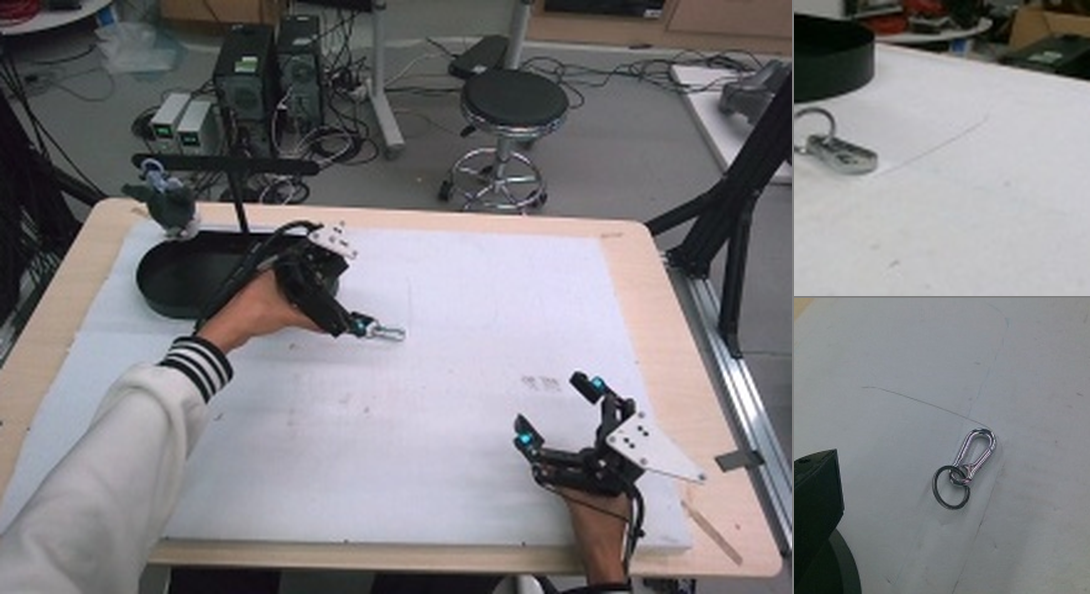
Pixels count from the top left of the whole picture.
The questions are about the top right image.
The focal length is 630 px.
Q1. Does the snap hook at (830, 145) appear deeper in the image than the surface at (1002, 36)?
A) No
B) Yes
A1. A

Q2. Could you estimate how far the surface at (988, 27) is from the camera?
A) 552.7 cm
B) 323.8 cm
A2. B

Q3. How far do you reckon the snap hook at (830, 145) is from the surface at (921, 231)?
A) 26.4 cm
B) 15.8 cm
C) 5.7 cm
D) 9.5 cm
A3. D

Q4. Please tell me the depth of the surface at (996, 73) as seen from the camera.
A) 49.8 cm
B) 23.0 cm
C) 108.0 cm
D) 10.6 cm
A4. A

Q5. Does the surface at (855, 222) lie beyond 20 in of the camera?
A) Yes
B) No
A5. B

